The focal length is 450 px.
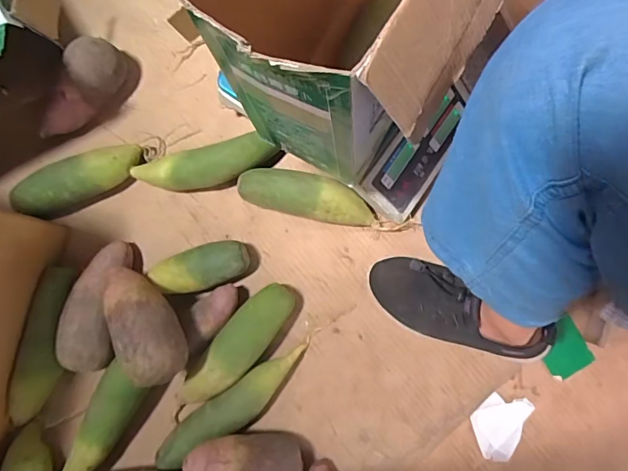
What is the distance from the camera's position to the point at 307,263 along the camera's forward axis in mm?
646

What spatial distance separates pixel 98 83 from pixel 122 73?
0.038m

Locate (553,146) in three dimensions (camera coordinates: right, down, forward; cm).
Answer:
(12.3, -4.6, 22.1)

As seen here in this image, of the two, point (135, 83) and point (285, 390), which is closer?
point (285, 390)

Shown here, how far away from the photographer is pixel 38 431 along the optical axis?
0.626m

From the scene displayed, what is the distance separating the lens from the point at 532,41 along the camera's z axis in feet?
0.720

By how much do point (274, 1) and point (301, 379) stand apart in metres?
0.462

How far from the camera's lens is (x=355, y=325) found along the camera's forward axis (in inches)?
24.79

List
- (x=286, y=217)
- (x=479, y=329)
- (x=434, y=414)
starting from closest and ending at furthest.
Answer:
(x=479, y=329), (x=434, y=414), (x=286, y=217)

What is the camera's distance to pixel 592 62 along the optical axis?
0.642ft

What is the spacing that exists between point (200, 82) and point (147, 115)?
0.097 metres

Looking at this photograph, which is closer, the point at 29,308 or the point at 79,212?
the point at 29,308

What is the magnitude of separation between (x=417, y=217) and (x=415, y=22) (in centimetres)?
36.4

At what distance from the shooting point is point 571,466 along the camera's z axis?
0.580 meters

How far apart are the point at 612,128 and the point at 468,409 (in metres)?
0.482

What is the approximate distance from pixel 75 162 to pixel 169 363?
31.7 cm

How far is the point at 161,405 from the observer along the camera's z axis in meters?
0.638

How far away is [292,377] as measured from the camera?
62.2cm

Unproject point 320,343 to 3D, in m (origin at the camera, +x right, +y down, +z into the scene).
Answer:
(0.010, 0.148, 0.626)

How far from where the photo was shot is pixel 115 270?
598mm

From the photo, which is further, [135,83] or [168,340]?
[135,83]

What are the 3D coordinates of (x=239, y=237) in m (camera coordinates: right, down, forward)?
(-0.107, 0.002, 0.665)

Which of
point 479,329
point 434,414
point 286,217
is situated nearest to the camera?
point 479,329
